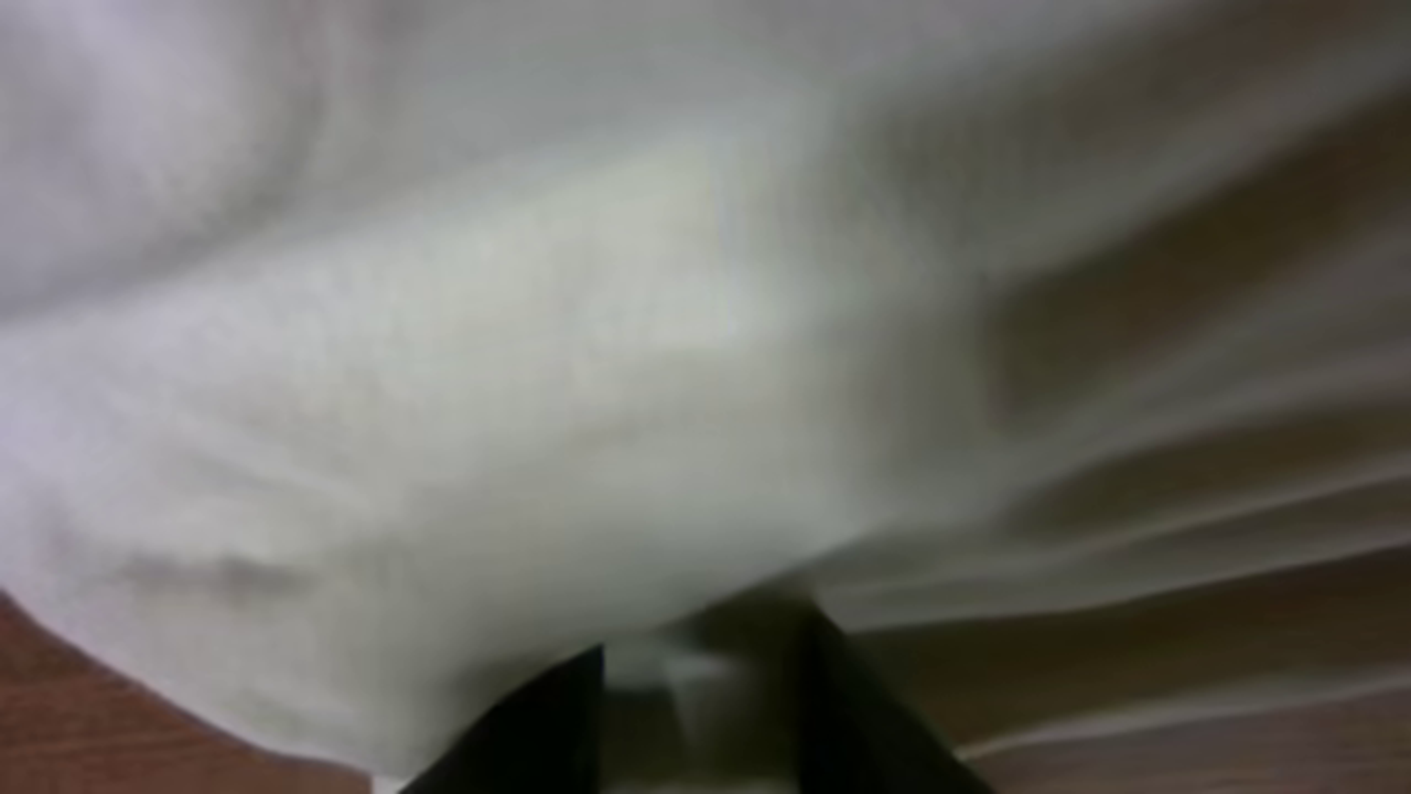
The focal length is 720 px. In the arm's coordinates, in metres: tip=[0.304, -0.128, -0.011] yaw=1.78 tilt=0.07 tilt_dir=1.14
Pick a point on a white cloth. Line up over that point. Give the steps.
White cloth: pixel (561, 316)
Where the gripper would land: (700, 652)
Offset right in the image ≈ -0.014 m
Offset up in the image ≈ 0.048 m
Image right, in the arm's axes = (cos(yaw), sin(yaw)) = (cos(1.78), sin(1.78)) = (-0.208, 0.978)
Image up, in the arm's axes = (-sin(yaw), cos(yaw)) = (-0.978, -0.208)
Move = offset right × image right + offset up × image up = -0.014 × (-0.208, 0.978) + 0.048 × (-0.978, -0.208) = (-0.044, -0.024) m
Goal = tip + move = (0.304, -0.128) + (-0.044, -0.024) = (0.260, -0.152) m
Distance to move = √((-0.044)² + (-0.024)²) = 0.050 m
Lined up to begin with (within 0.02 m)? 0.050 ≥ 0.02, so no
